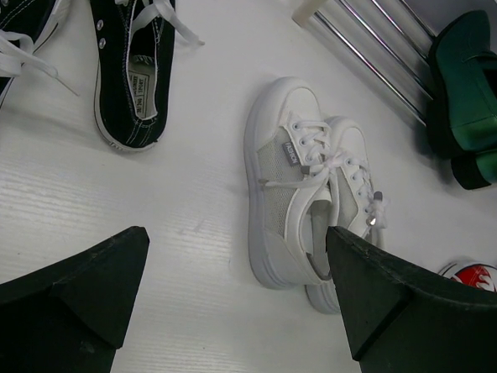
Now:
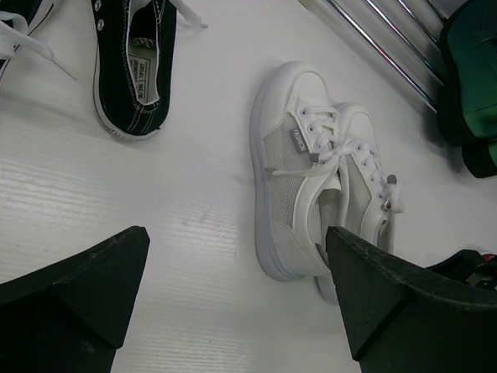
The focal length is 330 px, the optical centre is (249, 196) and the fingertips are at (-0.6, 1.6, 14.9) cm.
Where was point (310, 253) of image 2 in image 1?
[302, 262]
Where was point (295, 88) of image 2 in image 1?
[288, 103]
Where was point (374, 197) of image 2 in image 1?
[360, 211]
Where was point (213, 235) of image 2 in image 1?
[208, 244]
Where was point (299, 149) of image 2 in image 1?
[291, 161]
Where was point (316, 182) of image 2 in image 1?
[307, 194]
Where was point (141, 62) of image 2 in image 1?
[140, 78]
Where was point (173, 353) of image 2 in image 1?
[167, 359]
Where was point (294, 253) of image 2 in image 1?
[285, 262]
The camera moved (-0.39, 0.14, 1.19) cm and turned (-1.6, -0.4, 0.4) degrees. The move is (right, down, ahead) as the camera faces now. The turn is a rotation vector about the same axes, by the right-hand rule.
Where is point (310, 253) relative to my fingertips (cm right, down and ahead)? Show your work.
In image 1: (302, 262)
Lens distortion: small
With the camera's turn undone = (302, 262) rotated by (1.6, 0.4, -0.4) degrees = (305, 252)
Parallax in x = 305 − 310 = -5 px, too small to triangulate
Estimated depth ≈ 29.4 cm
Right of the camera = (x − centre x) × depth / focal length = (310 − 249) × 29.4 / 330 = 5.4 cm
Down from the camera = (y − centre y) × depth / focal length = (253 − 196) × 29.4 / 330 = 5.1 cm
From the fingertips = (right, down, depth) − fingertips = (5.4, 5.1, 29.4) − (-0.6, 1.6, 14.9) = (6.0, 3.5, 14.5) cm
Between the fingers? no
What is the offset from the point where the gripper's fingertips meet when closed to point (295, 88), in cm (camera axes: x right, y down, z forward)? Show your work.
In image 1: (288, 103)
Lens distortion: small
With the camera's turn undone = (288, 103) rotated by (1.6, 0.4, -0.4) degrees = (290, 93)
Parallax in x = 290 − 295 = -5 px, too small to triangulate
Estimated depth ≈ 34.5 cm
Right of the camera = (x − centre x) × depth / focal length = (295 − 249) × 34.5 / 330 = 4.8 cm
Down from the camera = (y − centre y) × depth / focal length = (88 − 196) × 34.5 / 330 = -11.3 cm
From the fingertips = (right, down, depth) − fingertips = (4.8, -11.3, 34.5) − (-0.6, 1.6, 14.9) = (5.4, -12.9, 19.6) cm
Between the fingers? no
